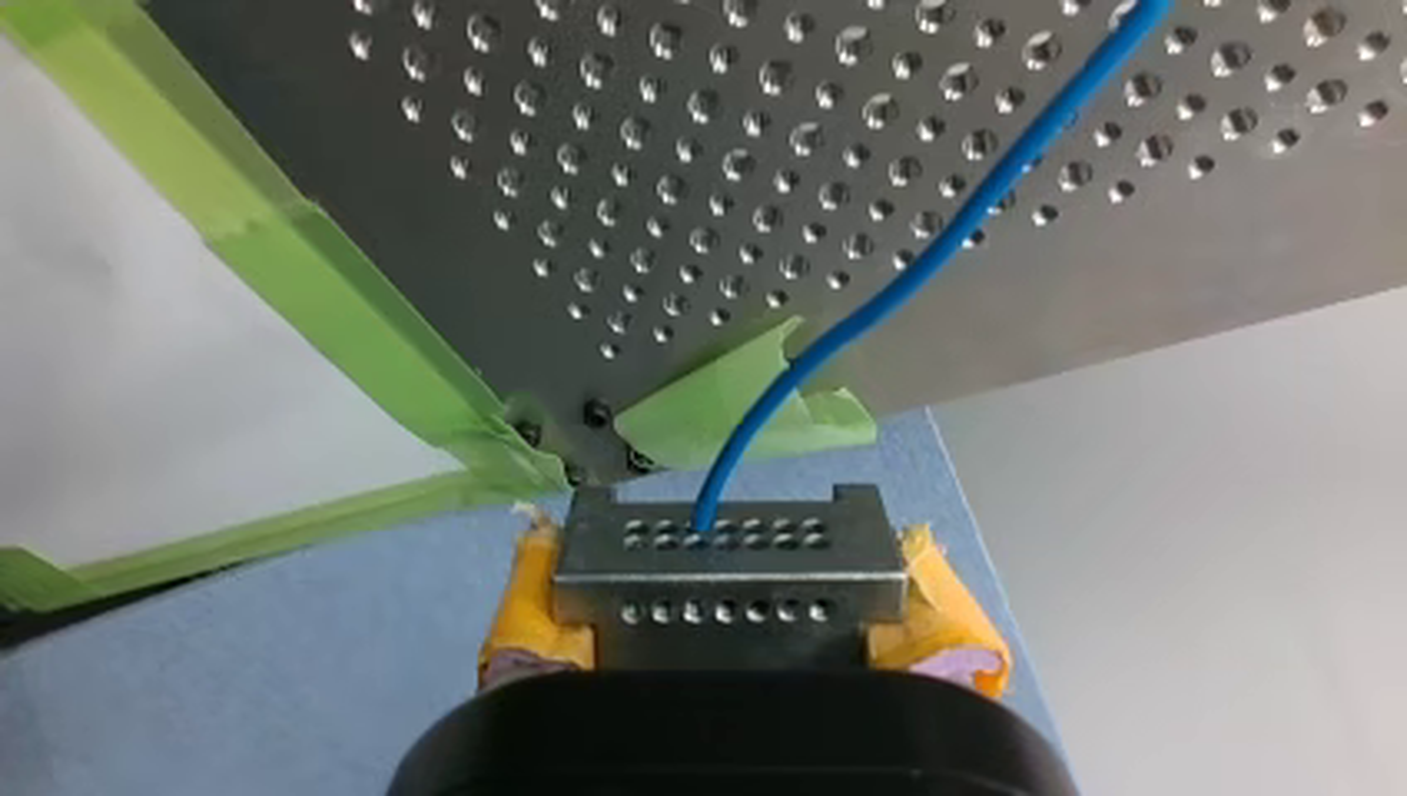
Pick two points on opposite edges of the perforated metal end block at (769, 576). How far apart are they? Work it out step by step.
True size ≈ 4.0 cm
Edges: (555, 580), (903, 575)
Apparent size = sqrt((903 - 555)^2 + (580 - 575)^2) = 348 px
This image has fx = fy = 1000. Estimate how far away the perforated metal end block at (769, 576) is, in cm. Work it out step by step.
Distance = focal length * true size / apparent size = 1000 * 4.0 / 348 = 11.5 cm
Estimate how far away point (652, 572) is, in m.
0.11
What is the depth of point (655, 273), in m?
0.31
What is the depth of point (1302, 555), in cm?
51.2
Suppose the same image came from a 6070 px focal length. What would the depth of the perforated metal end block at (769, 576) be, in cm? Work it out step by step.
Distance = focal length * true size / apparent size = 6070 * 4.0 / 348 = 69.8 cm
